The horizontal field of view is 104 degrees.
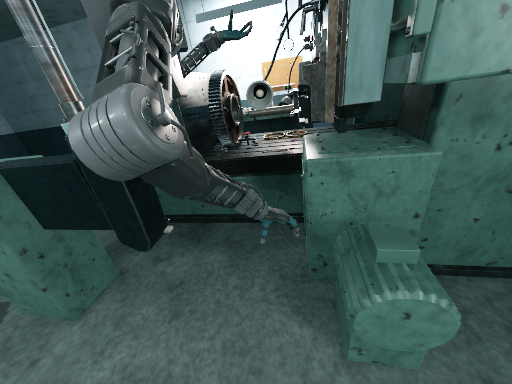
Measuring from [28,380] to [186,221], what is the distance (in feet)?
5.159

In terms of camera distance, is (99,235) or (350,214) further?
(99,235)

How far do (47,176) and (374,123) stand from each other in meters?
2.921

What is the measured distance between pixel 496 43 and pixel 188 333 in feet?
6.347

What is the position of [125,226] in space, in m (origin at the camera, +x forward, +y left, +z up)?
(1.183, 0.770, -0.204)

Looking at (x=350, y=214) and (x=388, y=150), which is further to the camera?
(x=350, y=214)

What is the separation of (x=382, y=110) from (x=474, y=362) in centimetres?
237.6

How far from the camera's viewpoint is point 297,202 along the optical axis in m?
2.138

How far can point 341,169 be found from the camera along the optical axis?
1.094m

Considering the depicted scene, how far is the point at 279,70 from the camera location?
448.8cm

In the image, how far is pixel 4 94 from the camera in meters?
6.072

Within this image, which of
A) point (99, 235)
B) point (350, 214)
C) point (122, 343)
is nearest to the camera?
point (350, 214)

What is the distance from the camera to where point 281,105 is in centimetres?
219.9

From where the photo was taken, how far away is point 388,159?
1.026m

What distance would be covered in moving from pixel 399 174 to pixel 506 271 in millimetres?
1138

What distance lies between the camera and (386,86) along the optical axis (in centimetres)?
231.5

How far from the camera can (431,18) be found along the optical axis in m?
0.581

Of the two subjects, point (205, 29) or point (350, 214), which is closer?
point (350, 214)

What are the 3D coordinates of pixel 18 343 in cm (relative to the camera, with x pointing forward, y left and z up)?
(142.8, 169.2, -107.9)

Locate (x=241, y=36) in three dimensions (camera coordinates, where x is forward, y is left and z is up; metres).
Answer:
(1.157, 0.084, 0.897)

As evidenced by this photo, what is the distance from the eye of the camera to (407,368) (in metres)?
1.020

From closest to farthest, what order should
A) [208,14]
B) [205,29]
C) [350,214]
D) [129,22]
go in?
[129,22] < [350,214] < [208,14] < [205,29]

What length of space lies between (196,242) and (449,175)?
6.892 feet
